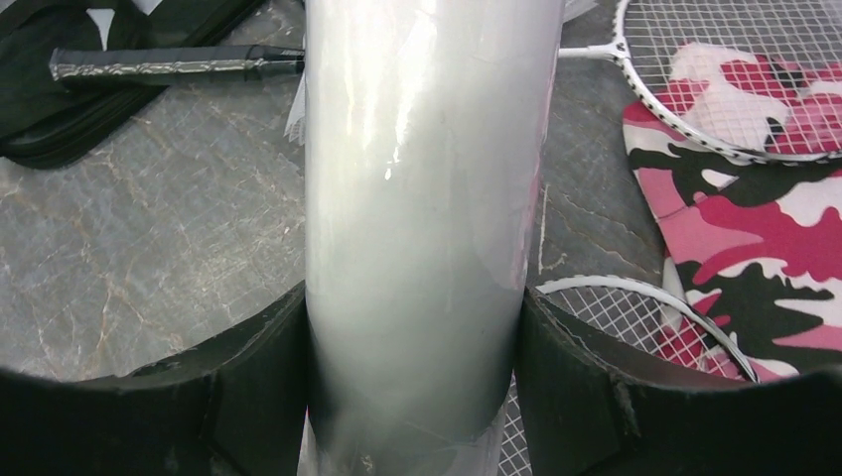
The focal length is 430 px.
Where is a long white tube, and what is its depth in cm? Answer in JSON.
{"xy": [431, 69], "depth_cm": 8.5}
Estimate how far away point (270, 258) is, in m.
0.31
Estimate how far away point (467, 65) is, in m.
0.09
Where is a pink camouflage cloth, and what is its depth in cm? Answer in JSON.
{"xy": [747, 217], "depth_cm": 28.5}
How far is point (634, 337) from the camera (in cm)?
30.3
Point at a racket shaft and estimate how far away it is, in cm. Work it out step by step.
Pixel: (165, 66)
Endpoints: (176, 48), (177, 82)
Apparent span = sqrt((177 - 176)**2 + (82 - 48)**2) = 34 px
Actual span ~ 2.4 cm
Depth = focal length * actual span / apparent span = 430 * 2.4 / 34 = 30.4 cm
